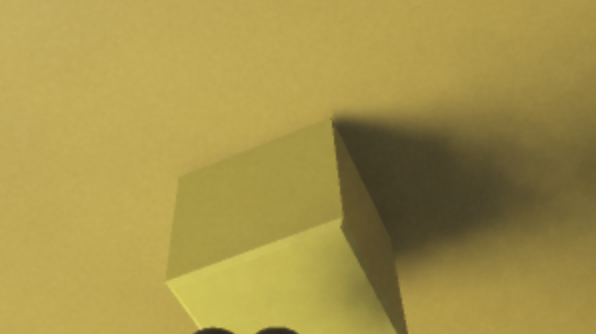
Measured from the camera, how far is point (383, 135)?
14.6cm

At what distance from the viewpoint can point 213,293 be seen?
0.418ft

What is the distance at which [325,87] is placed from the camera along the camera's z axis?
141 mm

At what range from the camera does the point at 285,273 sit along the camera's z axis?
125mm

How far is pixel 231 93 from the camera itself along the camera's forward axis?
14.1 cm

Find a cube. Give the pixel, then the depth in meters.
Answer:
(289, 251), 0.123 meters
